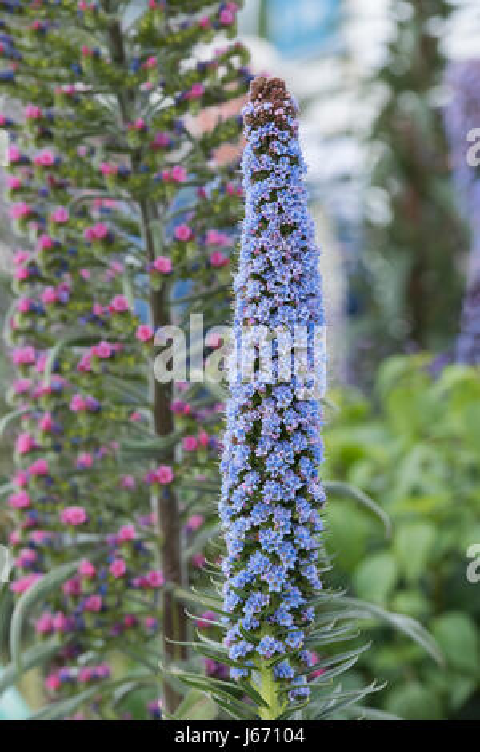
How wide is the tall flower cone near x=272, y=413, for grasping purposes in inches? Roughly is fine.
2in
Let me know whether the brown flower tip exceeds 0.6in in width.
yes
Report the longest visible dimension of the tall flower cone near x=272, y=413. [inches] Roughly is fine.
14in
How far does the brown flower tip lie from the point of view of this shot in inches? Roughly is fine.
30in
